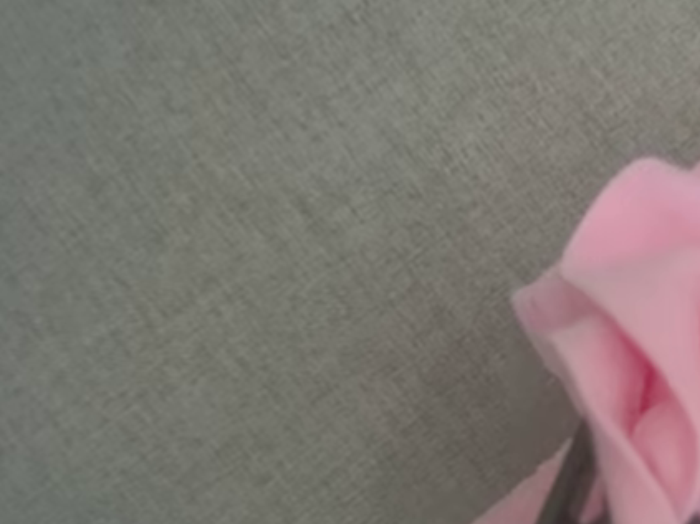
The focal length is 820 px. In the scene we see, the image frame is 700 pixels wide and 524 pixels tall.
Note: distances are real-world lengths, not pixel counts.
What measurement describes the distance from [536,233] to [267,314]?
5.5 cm

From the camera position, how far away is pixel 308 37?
18.3cm

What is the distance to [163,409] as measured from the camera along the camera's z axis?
0.17 m

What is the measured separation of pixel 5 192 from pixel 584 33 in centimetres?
11.9

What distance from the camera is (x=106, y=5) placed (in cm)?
19.0

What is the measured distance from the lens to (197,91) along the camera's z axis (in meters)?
0.18

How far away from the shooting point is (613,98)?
0.572ft

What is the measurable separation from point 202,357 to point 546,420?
6.7cm

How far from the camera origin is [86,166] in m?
0.18

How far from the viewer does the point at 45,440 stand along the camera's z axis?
0.17 meters

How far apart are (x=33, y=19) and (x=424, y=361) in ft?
0.34

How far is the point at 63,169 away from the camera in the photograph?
7.22 inches

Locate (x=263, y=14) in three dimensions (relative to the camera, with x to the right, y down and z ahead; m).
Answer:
(-0.016, -0.050, 0.185)

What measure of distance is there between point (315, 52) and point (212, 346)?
63 mm

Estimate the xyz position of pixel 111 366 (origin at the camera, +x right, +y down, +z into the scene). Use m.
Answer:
(-0.043, 0.020, 0.174)

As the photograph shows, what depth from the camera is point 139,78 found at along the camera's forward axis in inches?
7.30

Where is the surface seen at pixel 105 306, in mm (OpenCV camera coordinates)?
(-44, 9, 177)
